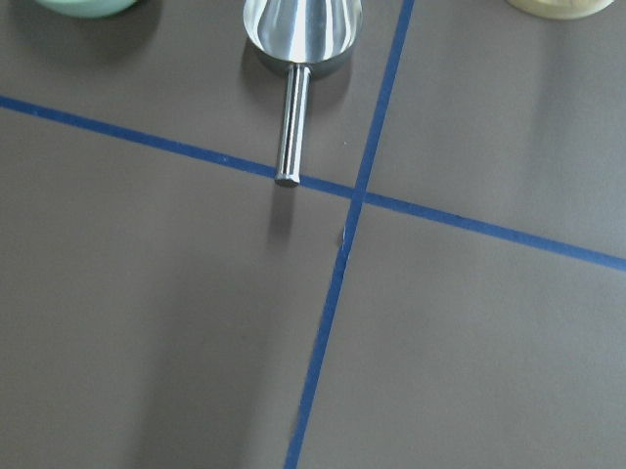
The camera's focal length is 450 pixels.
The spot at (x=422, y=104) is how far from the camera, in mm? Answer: The camera is 397 millimetres from the spot at (x=422, y=104).
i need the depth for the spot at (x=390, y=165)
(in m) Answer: Roughly 0.390 metres from the viewpoint.
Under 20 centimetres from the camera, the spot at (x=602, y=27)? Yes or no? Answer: No.
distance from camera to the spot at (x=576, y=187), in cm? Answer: 39.0 centimetres.
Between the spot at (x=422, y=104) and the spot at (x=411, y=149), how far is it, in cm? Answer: I get 4.2 centimetres.
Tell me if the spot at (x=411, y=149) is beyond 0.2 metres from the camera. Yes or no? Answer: Yes.
